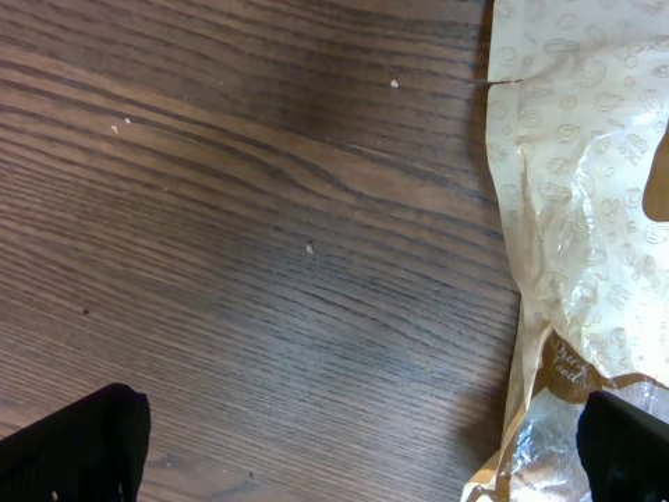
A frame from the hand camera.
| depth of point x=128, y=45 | 0.152 m |
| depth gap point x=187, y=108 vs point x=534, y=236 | 0.031 m |
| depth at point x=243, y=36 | 0.144 m |
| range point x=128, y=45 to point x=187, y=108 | 0.027 m |
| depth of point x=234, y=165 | 0.160 m |
